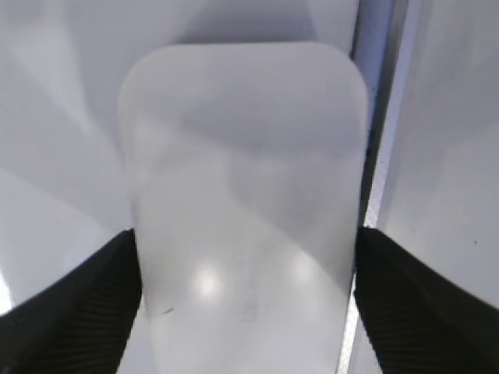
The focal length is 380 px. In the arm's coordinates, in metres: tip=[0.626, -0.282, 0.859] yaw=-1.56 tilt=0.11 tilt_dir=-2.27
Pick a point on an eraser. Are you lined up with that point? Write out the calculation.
Eraser: pixel (245, 156)
Spot straight below the gripper: (247, 253)
Offset right in the image ≈ -0.001 m
Offset up in the image ≈ 0.035 m
Image right, in the arm's axes = (cos(yaw), sin(yaw)) = (cos(-1.56), sin(-1.56)) = (0.011, -1.000)
Image up, in the arm's axes = (-sin(yaw), cos(yaw)) = (1.000, 0.011)
Move = offset right * image right + offset up * image up = -0.001 * (0.011, -1.000) + 0.035 * (1.000, 0.011) = (0.035, 0.001) m
Target = tip + move = (0.626, -0.282) + (0.035, 0.001) = (0.661, -0.281) m
Distance to move = sqrt(0.035^2 + 0.001^2) = 0.035 m
Lined up (within 0.02 m)? 0.035 >= 0.02, so no
